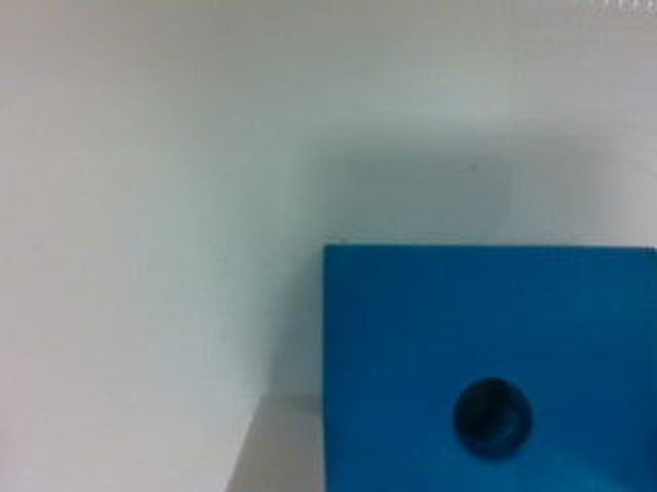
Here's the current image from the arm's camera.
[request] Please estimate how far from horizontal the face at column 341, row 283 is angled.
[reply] About 2°
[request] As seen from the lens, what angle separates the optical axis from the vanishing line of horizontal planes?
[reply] About 86°
